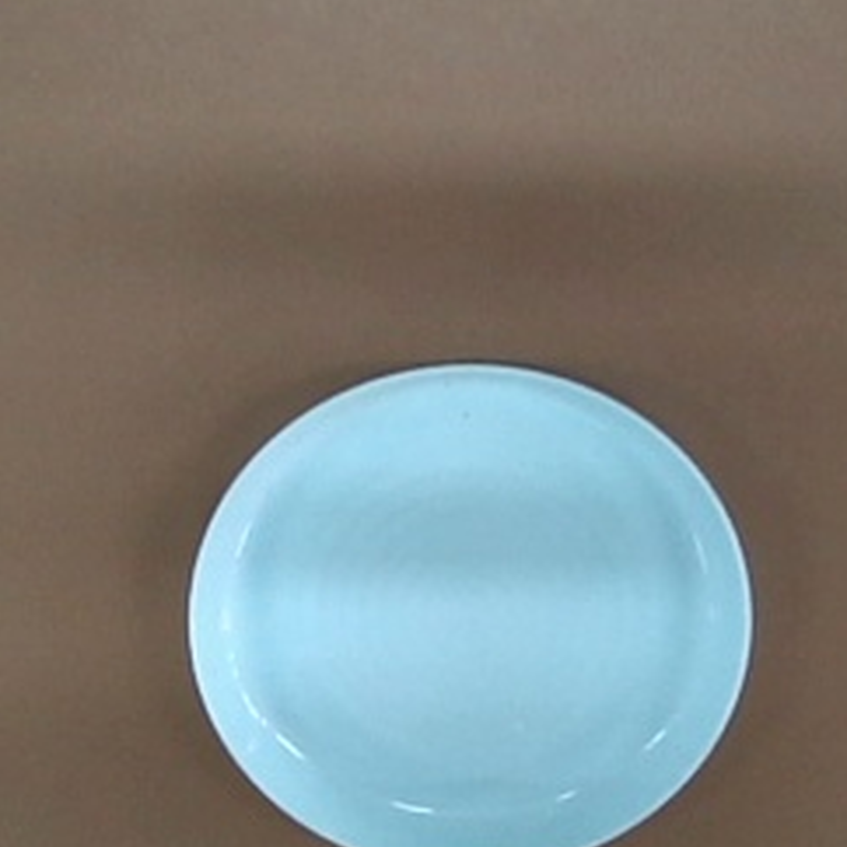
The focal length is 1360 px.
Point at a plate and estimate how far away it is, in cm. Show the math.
Pixel: (470, 614)
Endpoints: (190, 619), (750, 619)
Size in the image = 750 - 190 = 560 px
True size: about 18.5 cm
Distance from the camera = focal length * true size / size in the image = 1360 * 18.5 / 560 = 44.9 cm
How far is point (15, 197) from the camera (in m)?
0.42
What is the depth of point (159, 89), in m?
0.40
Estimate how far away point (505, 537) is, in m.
0.45
